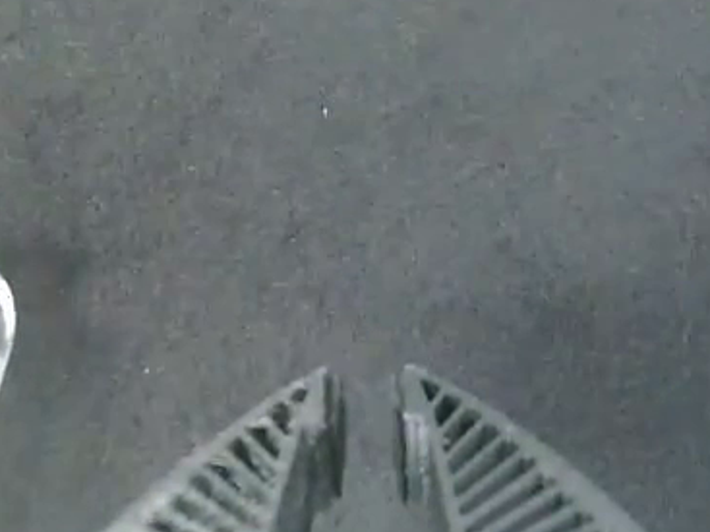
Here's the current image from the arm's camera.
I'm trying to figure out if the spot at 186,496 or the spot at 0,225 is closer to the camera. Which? spot at 186,496
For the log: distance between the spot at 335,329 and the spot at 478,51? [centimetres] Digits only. 7.9
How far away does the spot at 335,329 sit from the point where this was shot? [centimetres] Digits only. 19.8
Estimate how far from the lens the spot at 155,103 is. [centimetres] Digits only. 21.9
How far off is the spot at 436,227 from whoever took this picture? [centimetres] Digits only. 20.5
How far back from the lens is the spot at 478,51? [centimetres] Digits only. 21.9
